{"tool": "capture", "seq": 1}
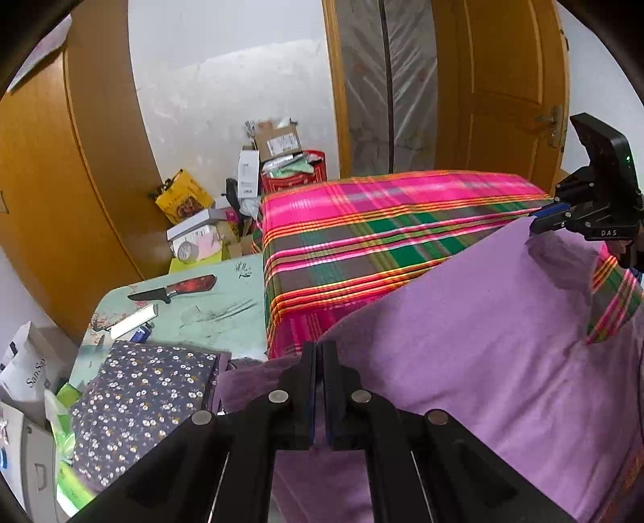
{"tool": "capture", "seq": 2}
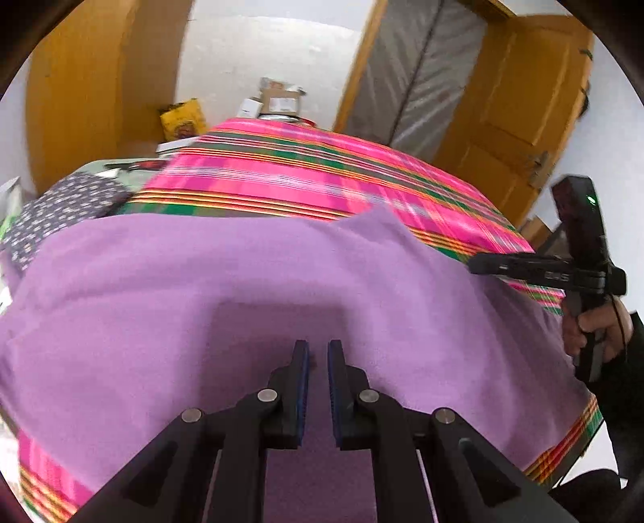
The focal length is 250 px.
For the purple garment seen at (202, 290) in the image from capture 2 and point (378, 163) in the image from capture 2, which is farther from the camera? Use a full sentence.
Point (378, 163) in the image from capture 2 is the farther one.

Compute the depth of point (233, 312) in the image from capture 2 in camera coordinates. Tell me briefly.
That's 13.2 centimeters.

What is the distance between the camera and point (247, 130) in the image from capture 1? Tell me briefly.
It's about 98.2 centimeters away.

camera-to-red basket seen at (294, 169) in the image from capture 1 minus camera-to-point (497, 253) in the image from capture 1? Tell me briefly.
by 79.4 centimeters

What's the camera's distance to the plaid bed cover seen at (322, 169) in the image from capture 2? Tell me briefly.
Depth: 33.8 centimeters.

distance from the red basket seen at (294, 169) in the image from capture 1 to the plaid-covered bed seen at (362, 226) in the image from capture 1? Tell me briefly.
My estimate is 73.6 centimeters.

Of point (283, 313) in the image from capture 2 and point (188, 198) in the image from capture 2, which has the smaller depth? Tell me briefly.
Should be point (283, 313) in the image from capture 2.

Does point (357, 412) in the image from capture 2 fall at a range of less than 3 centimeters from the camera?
Nope

